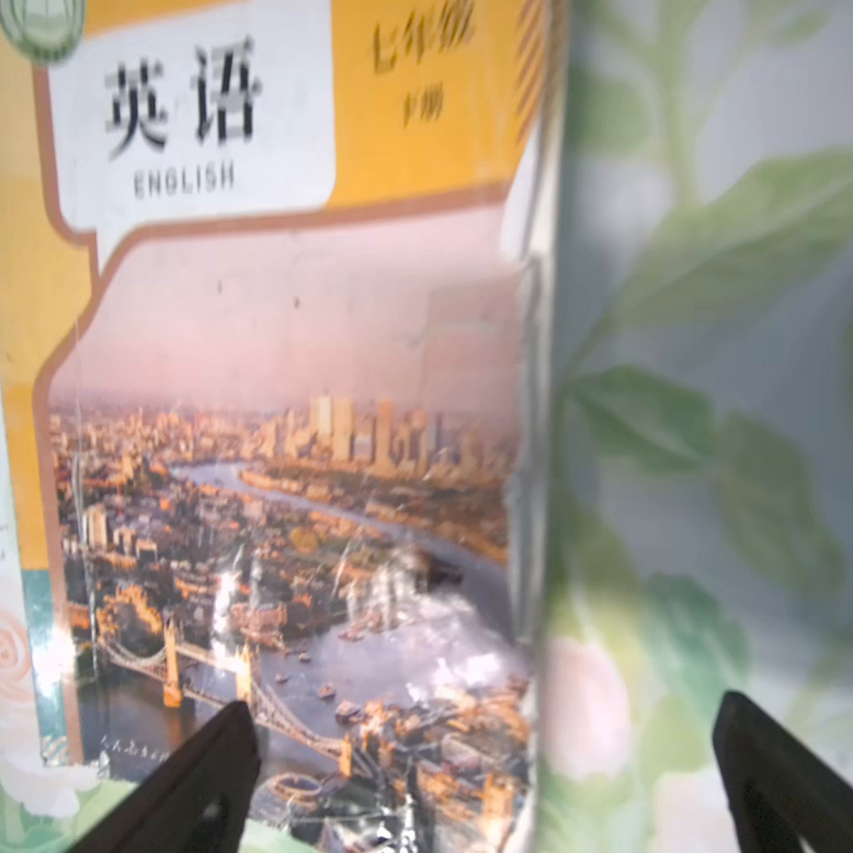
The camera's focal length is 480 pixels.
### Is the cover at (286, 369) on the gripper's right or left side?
Left

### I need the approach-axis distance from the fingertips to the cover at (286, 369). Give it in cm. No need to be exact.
7 cm

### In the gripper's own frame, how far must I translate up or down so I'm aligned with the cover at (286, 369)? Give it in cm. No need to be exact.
Up by 4 cm

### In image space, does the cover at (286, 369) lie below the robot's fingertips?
No

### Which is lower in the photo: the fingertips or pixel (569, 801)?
Pixel (569, 801)

